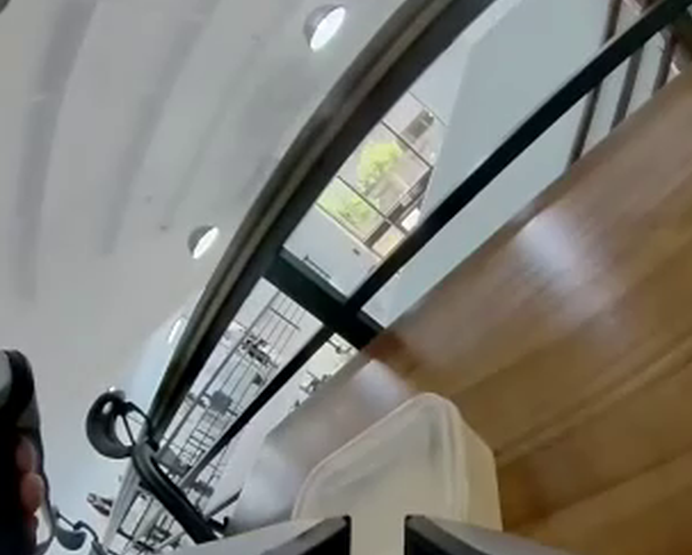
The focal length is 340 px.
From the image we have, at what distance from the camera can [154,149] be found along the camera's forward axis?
4583 millimetres

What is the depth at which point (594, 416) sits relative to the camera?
0.476ft

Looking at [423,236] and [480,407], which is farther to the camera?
[423,236]

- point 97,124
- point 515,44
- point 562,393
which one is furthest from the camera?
point 97,124

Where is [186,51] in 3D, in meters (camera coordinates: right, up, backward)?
(-1.942, 2.793, -3.828)

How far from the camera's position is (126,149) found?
13.650 feet

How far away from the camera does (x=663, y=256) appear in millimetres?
176

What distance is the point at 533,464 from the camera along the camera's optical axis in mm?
156

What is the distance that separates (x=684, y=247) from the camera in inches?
6.53

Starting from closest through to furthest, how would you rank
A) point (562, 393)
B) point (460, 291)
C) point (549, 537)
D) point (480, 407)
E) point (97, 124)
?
point (549, 537) < point (562, 393) < point (480, 407) < point (460, 291) < point (97, 124)

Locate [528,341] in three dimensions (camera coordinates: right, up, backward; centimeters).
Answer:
(14.0, -4.5, -23.8)

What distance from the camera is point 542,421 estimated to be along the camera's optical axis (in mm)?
173

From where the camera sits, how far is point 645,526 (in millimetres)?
85

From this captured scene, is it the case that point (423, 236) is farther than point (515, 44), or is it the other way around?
point (515, 44)

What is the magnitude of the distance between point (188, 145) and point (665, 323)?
233.56 inches

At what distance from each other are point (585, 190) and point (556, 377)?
0.772 ft

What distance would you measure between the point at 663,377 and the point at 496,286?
8.56 inches

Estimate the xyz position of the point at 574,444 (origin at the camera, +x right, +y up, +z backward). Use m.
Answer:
(0.121, -0.085, -0.144)

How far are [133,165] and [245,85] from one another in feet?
6.657

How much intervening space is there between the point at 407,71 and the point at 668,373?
46.9 centimetres

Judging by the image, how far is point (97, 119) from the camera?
344.8 centimetres

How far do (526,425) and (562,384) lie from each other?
3.5 centimetres

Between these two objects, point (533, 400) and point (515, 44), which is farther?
point (515, 44)
